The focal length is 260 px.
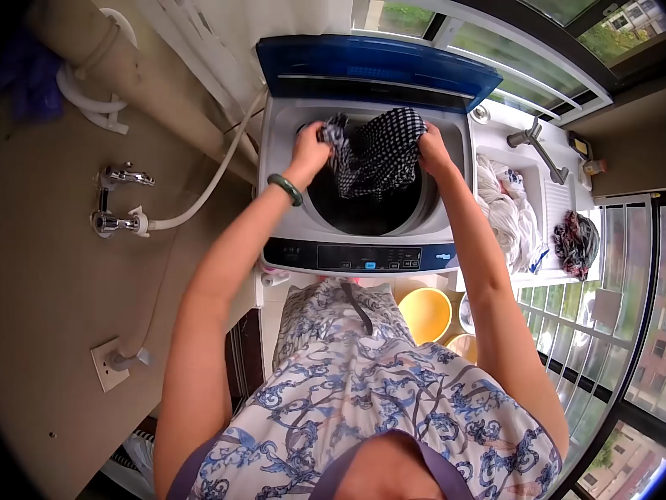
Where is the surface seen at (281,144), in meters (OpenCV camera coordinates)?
(-0.120, -0.242, 0.548)

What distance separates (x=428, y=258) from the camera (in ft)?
1.96

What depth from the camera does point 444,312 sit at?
1322 millimetres

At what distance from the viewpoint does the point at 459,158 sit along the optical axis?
0.58 m

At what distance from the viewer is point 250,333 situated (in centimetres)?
145.0

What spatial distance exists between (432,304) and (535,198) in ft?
2.57

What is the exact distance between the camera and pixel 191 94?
1.471 ft

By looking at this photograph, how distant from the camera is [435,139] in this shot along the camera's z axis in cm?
40.3

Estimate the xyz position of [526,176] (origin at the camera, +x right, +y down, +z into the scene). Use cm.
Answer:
(76.8, -28.6, 77.3)

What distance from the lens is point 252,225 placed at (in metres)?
0.34

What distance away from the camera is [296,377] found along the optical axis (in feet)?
0.92

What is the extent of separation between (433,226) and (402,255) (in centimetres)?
11.0

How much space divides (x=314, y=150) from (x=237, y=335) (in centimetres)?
142.1

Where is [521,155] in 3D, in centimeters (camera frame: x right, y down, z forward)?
(67.4, -33.5, 68.9)

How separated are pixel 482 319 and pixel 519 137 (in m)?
0.67

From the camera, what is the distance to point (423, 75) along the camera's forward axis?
443 millimetres

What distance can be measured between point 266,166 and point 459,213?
42.5 centimetres

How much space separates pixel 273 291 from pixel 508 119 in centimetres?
147.5
